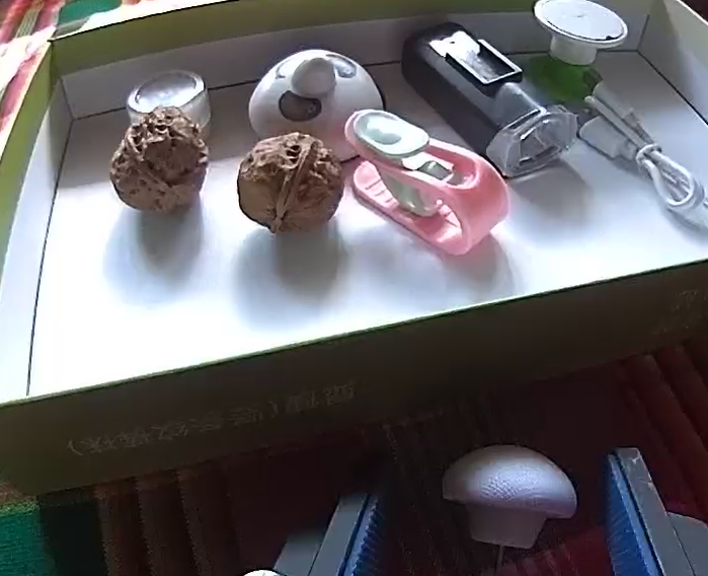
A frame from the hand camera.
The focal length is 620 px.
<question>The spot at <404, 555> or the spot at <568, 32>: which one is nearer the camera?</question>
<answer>The spot at <404, 555></answer>
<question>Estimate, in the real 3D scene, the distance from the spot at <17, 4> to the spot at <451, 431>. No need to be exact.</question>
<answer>343 millimeters</answer>
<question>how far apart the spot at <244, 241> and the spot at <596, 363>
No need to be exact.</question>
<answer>98 millimeters</answer>
